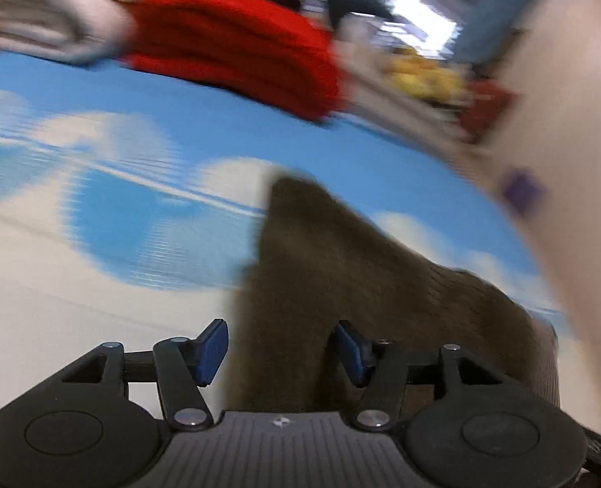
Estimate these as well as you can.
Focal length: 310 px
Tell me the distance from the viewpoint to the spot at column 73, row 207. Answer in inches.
Close to 10.8 in.

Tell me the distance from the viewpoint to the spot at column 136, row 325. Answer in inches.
Close to 9.2 in.

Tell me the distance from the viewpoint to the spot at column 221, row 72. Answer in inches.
Close to 25.1 in.

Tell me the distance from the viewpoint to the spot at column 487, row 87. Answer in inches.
Close to 48.7 in.

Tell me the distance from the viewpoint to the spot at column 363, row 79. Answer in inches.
Close to 45.1 in.

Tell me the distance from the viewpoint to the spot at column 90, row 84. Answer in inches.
Close to 18.1 in.

